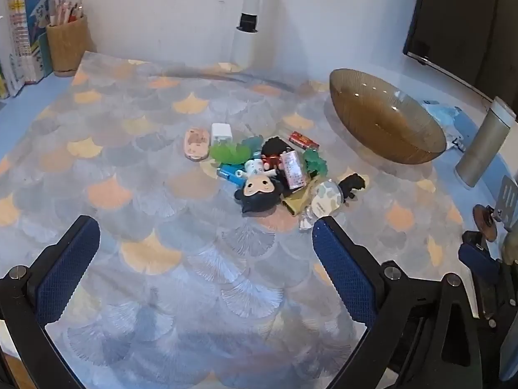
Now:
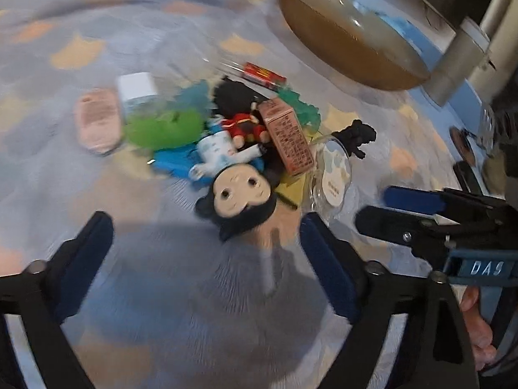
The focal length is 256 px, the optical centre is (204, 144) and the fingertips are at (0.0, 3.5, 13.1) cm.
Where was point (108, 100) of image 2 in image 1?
[204, 135]
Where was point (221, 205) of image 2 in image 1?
[246, 190]
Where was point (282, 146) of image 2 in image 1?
[287, 171]
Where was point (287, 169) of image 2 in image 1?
[288, 184]
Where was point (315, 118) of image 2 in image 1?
[323, 167]
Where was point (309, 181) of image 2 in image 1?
[307, 201]
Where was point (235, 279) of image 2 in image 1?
[244, 237]
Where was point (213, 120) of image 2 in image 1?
[256, 153]
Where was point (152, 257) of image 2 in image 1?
[204, 212]
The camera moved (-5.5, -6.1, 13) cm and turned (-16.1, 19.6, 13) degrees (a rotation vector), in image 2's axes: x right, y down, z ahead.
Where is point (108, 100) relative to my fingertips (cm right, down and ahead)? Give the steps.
Same point in image 1: (204, 135)
Lens distortion: small
With the camera's turn undone = (204, 135) rotated by (16.1, -19.6, -13) degrees = (99, 68)
Parallax in y = 68 - 100 = -32 px
Pixels from centre = 68 - 144 = -76 px
Depth = (focal length * move down - pixels from centre * move ahead) / parallax = (256 * (-6.1) - (-76) * 13) / (-32) = (-1561.6 - (-988)) / (-32) = -573.6 / (-32) = 17.9 cm
Right of the camera ≈ -7.1 cm
Down from the camera ≈ -3.3 cm
Offset = (right, down, depth) - fingertips = (-7.1, -3.3, 17.9) - (0.0, 3.5, 13.1) = (-7.1, -6.8, 4.8) cm
If I closed now, would that point be between the fingertips? no
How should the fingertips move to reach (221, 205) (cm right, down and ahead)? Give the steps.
Same point in image 1: (246, 190)
Lens distortion: small
With the camera's turn undone = (246, 190) rotated by (16.1, -19.6, -13) degrees = (159, 117)
Parallax in y = 117 - 205 = -88 px
Pixels from centre = 117 - 144 = -27 px
Depth = (focal length * move down - pixels from centre * move ahead) / parallax = (256 * (-6.1) - (-27) * 13) / (-88) = (-1561.6 - (-351)) / (-88) = -1210.6 / (-88) = 13.8 cm
Right of the camera = (x - centre x) * depth / focal length = (221 - 204) * 13.8 / 256 = 0.9 cm
Down from the camera = (y - centre y) * depth / focal length = (205 - 144) * 13.8 / 256 = 3.3 cm
Offset = (right, down, depth) - fingertips = (0.9, 3.3, 13.8) - (0.0, 3.5, 13.1) = (0.9, -0.2, 0.7) cm
If I closed now, would that point be between the fingertips? maybe
